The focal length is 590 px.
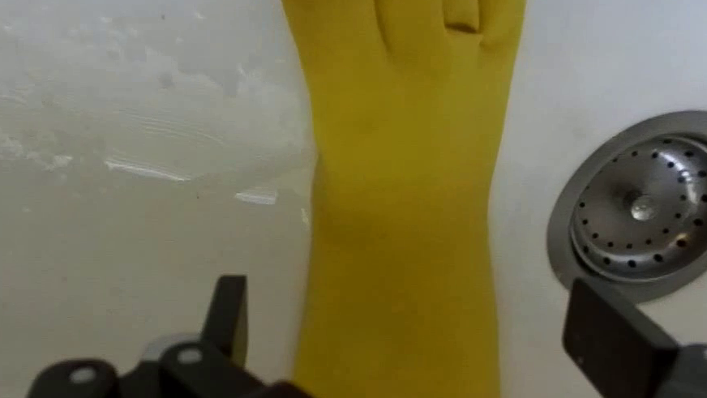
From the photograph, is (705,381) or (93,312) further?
(93,312)

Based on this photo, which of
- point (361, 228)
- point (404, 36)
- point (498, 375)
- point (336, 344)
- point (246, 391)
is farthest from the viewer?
point (498, 375)

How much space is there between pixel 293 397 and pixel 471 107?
17.6 centimetres

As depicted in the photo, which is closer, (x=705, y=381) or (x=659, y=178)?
(x=705, y=381)

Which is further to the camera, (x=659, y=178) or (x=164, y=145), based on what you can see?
(x=659, y=178)

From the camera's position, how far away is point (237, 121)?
9.97 inches

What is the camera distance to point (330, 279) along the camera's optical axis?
0.290 m

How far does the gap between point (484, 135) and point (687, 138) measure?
4.63 inches

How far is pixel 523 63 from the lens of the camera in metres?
0.268

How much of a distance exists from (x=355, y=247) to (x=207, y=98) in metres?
0.096

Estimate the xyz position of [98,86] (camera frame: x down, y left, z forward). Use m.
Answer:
(-0.046, 0.103, 0.235)

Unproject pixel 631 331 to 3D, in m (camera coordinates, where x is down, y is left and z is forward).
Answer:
(0.029, -0.060, 0.134)

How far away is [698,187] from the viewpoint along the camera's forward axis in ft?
1.070

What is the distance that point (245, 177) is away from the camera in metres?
0.264

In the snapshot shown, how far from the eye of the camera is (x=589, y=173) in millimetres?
303

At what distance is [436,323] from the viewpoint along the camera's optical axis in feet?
0.999

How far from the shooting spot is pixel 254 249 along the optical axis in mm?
280

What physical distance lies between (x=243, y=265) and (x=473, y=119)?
124 mm

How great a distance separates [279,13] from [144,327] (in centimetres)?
16.3

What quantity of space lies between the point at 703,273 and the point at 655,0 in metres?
0.160

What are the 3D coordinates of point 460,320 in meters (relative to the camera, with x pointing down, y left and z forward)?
(0.062, -0.054, 0.308)

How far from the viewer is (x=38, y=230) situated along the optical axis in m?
0.254

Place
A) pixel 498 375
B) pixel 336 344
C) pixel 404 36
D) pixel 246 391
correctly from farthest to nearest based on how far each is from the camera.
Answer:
pixel 498 375, pixel 336 344, pixel 404 36, pixel 246 391
